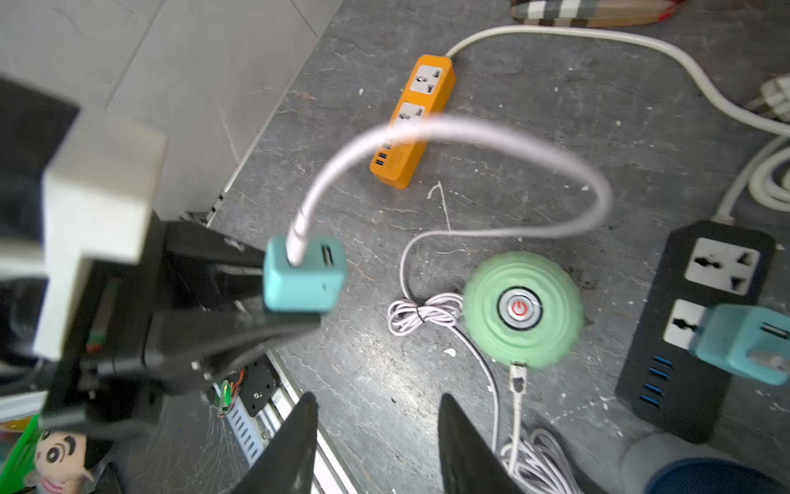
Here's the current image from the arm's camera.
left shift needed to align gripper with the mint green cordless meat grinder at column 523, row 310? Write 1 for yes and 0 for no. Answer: 0
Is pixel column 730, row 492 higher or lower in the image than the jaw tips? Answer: lower
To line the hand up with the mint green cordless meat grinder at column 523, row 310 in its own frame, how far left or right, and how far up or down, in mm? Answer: right 100, then down 36
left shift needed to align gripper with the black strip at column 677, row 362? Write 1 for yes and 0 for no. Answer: 0
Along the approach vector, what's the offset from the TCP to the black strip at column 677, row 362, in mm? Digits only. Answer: 96
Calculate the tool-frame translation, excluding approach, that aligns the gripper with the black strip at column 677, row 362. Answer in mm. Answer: right 231, then down 84
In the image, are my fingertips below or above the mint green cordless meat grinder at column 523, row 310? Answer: below
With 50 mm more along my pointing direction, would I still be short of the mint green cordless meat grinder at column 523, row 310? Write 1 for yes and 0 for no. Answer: 1
